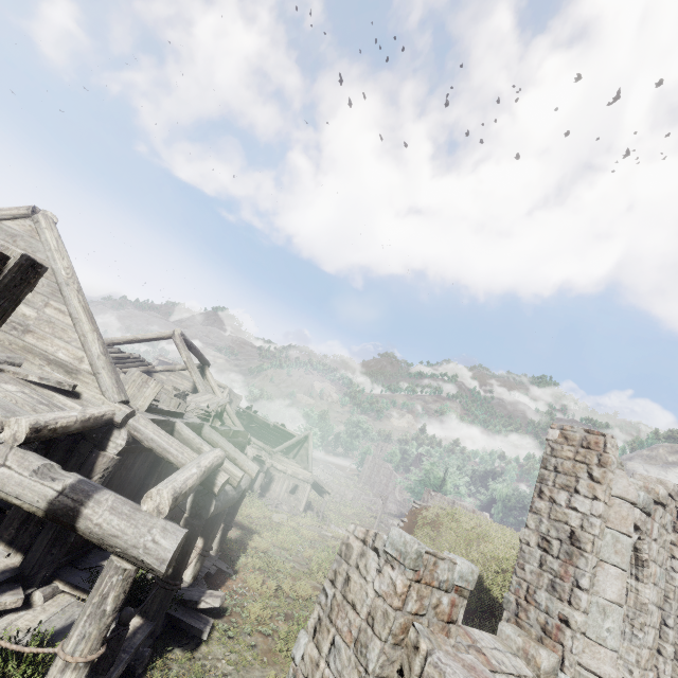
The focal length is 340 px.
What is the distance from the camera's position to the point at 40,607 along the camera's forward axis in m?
5.62

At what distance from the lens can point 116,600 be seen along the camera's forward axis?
4.30 meters

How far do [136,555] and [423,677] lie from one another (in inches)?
146

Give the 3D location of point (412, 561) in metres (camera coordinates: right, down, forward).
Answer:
(0.87, 2.63, 4.00)

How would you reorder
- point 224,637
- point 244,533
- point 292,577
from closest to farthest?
point 224,637 → point 292,577 → point 244,533

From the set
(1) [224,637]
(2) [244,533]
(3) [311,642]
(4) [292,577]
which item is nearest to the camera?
(3) [311,642]

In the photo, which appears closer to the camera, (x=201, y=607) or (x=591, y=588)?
(x=591, y=588)

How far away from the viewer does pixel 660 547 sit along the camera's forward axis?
8.98 meters

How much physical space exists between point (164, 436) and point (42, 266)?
15.9 feet

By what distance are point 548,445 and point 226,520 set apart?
9.40 meters

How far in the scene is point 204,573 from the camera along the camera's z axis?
348 inches

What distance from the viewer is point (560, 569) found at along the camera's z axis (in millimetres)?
6645

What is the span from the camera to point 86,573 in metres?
6.64

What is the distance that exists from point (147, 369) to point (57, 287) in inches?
564

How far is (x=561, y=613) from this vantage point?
630 cm

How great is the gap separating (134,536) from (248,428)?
3178cm

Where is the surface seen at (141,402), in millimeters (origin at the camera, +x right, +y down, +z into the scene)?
(-4699, 1499, 8062)

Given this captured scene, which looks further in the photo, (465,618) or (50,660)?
(465,618)

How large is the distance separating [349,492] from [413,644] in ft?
150

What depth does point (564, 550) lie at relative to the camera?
6.76 metres

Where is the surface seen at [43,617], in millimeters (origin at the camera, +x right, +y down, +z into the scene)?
(-4753, 4480, 5461)

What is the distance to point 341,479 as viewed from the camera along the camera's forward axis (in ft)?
208

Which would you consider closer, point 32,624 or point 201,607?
point 32,624
